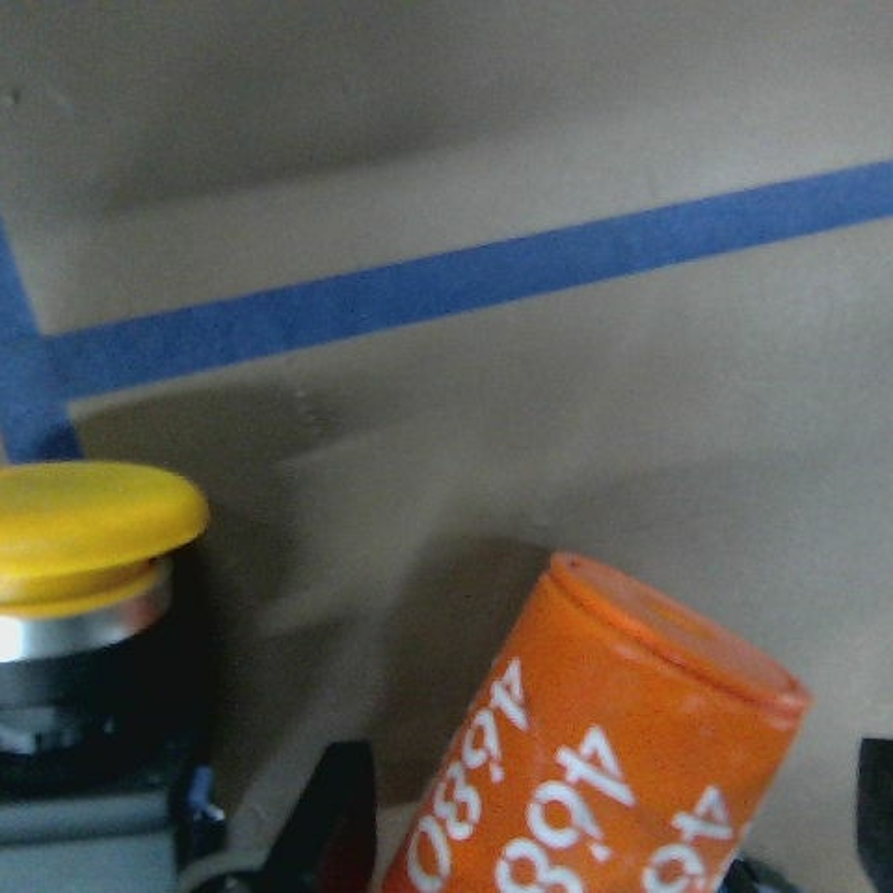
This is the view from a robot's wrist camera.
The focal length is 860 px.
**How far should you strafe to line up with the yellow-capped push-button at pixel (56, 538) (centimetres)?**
Left: 7.3 cm.

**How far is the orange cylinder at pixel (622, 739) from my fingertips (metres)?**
Approx. 0.049 m.

